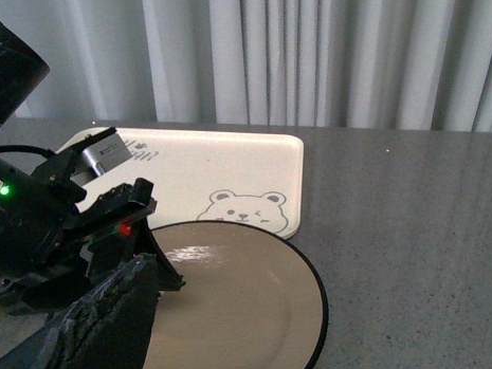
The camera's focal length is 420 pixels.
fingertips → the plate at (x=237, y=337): 281 millimeters
